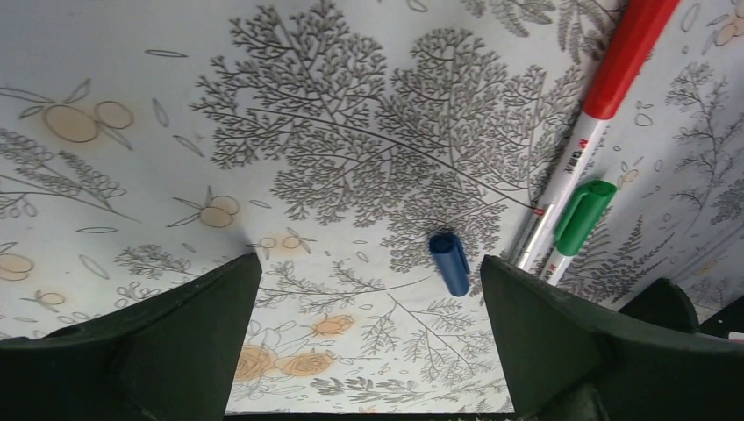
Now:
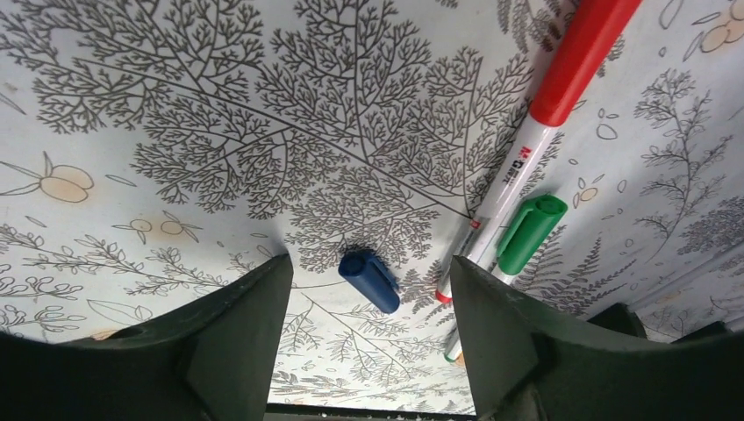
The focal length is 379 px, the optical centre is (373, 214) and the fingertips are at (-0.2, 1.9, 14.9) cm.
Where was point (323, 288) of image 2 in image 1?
[406, 288]
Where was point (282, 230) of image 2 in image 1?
[379, 235]
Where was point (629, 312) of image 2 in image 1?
[673, 286]
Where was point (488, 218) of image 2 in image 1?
[551, 205]
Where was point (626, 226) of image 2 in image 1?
[664, 202]
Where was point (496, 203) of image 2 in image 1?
[559, 190]
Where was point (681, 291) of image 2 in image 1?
[717, 261]
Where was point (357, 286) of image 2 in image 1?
[444, 268]
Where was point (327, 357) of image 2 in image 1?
[402, 358]
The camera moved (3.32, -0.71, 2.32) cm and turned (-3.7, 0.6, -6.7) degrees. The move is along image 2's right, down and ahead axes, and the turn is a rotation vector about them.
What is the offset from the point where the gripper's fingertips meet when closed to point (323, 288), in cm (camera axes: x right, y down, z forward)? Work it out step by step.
Same point in image 1: (406, 288)
Lens distortion: small
Corrected for the turn = (406, 288) rotated by (3.7, -0.6, 6.7) degrees = (394, 266)
Shift in x = 394 - 323 = 71 px
Pixels from centre = 394 - 373 = 21 px
Depth = (focal length · move right - pixels from centre · move ahead) / shift = (379 · 3.32 - 21 · 2.32) / 71 = (1258.28 - 48.72) / 71 = 1209.56 / 71 = 17.0 cm
Right of the camera = (x - centre x) · depth / focal length = (323 - 373) · 17.0 / 379 = -2.2 cm
Down from the camera = (y - centre y) · depth / focal length = (288 - 214) · 17.0 / 379 = 3.3 cm
From the fingertips = (right, down, depth) - fingertips = (-2.2, 3.3, 17.0) - (-0.2, 1.9, 14.9) = (-2.0, 1.4, 2.1) cm
If I closed now, would that point be between the fingertips? no
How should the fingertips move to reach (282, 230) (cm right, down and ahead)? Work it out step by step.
Same point in image 1: (379, 235)
Lens distortion: small
Corrected for the turn = (379, 235) rotated by (3.7, -0.6, 6.7) degrees = (374, 211)
Shift in x = 374 - 282 = 92 px
Pixels from centre = 374 - 373 = 1 px
Depth = (focal length · move right - pixels from centre · move ahead) / shift = (379 · 3.32 - 1 · 2.32) / 92 = (1258.28 - 2.32) / 92 = 1255.96 / 92 = 13.7 cm
Right of the camera = (x - centre x) · depth / focal length = (282 - 373) · 13.7 / 379 = -3.3 cm
Down from the camera = (y - centre y) · depth / focal length = (230 - 214) · 13.7 / 379 = 0.6 cm
From the fingertips = (right, down, depth) - fingertips = (-3.3, 0.6, 13.7) - (-0.2, 1.9, 14.9) = (-3.1, -1.3, -1.2) cm
If I closed now, would that point be between the fingertips? maybe
